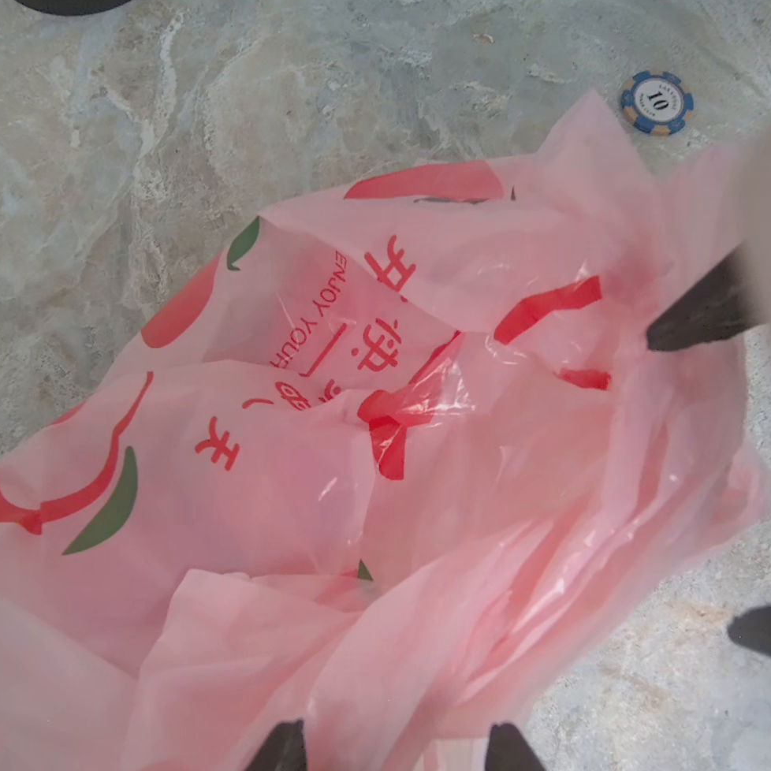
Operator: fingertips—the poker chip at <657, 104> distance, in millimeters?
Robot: roughly 332 millimeters
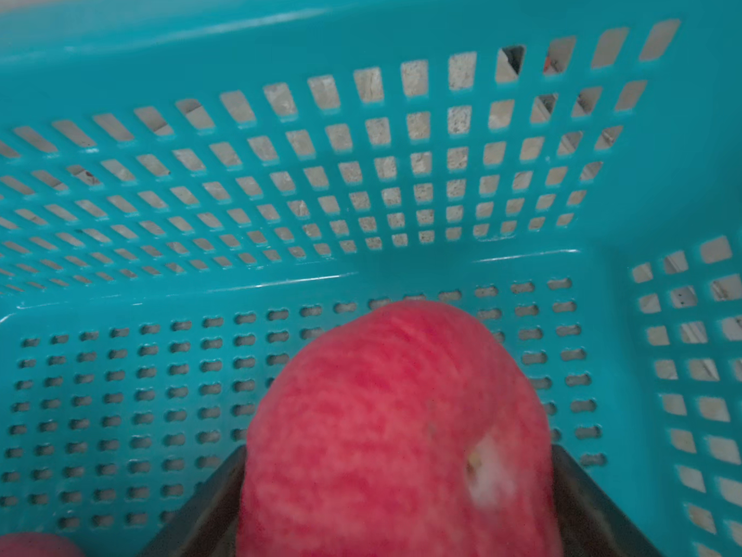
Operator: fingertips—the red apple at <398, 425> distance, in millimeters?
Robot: roughly 35 millimeters
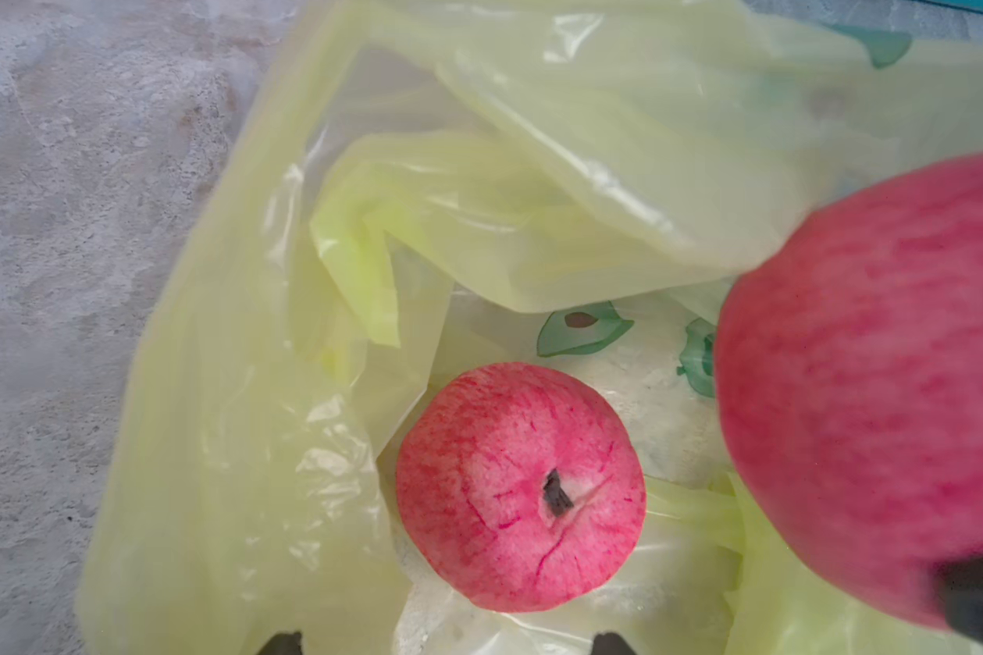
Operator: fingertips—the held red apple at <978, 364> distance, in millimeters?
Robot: roughly 100 millimeters
